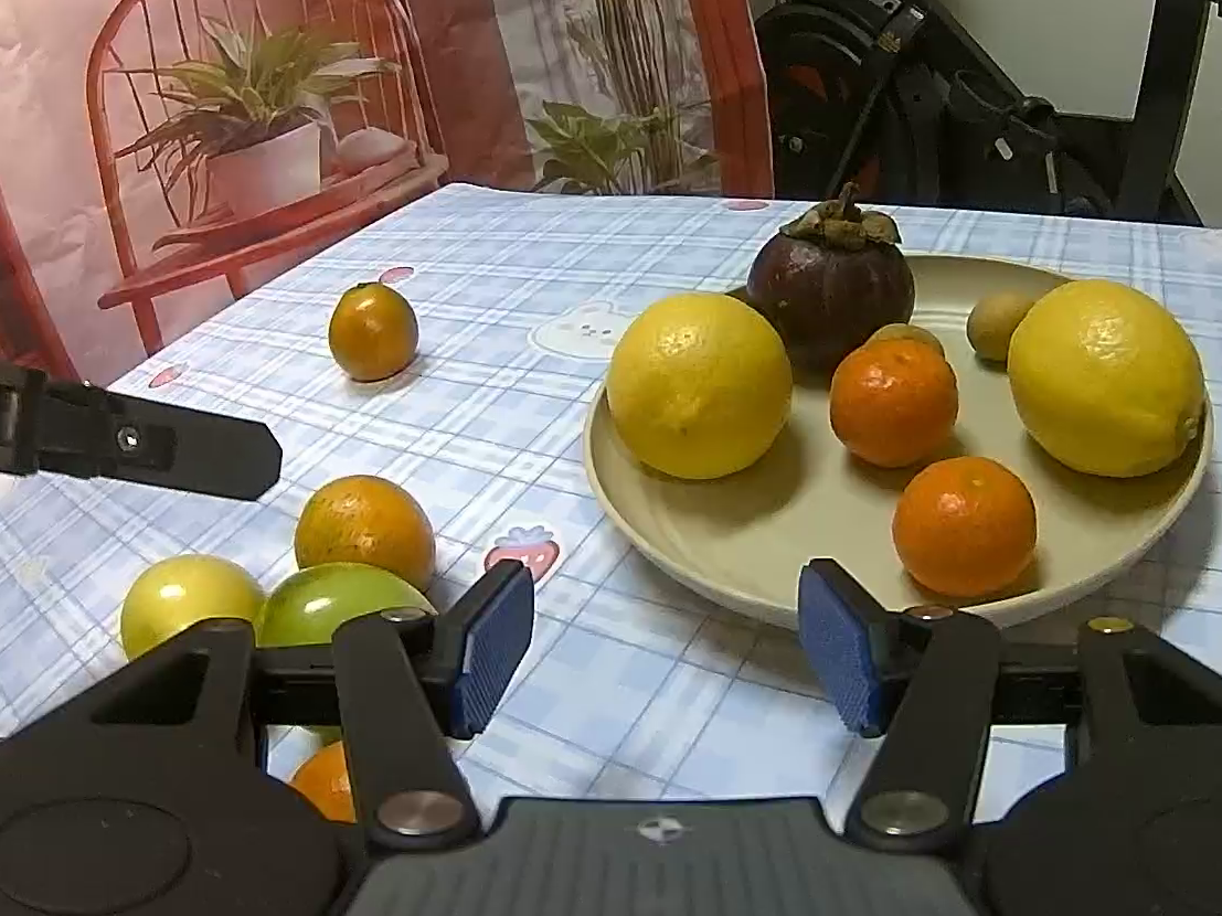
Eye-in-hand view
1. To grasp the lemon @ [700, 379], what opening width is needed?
55 millimetres
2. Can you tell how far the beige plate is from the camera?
235 millimetres
